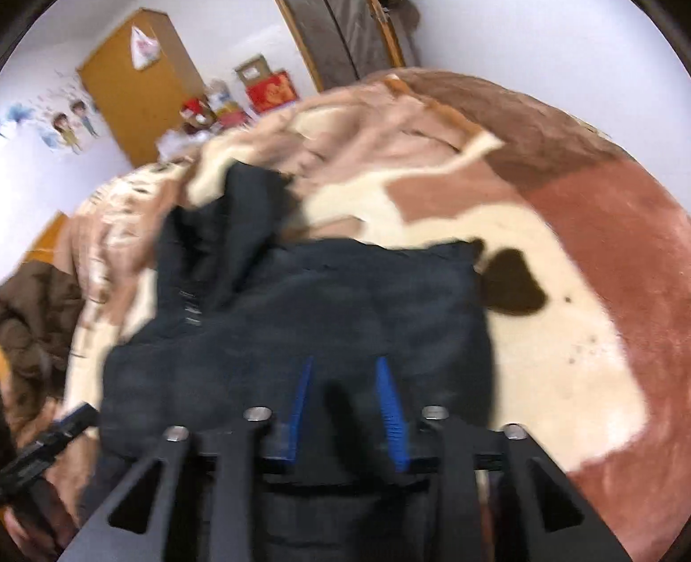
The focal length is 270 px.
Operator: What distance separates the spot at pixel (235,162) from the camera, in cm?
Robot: 31.6 cm.
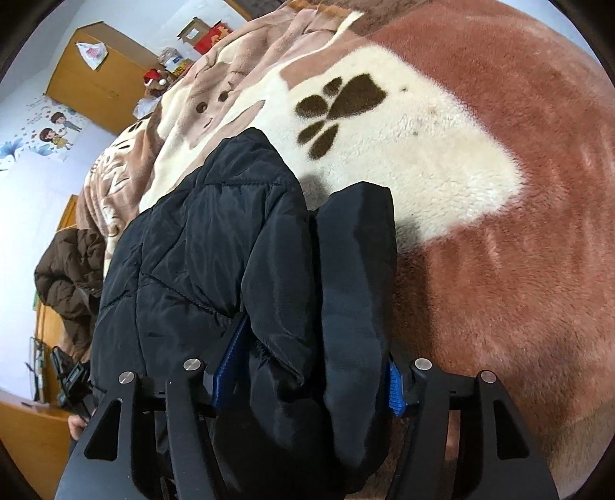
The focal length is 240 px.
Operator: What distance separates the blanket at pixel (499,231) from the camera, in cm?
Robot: 10.7 cm.
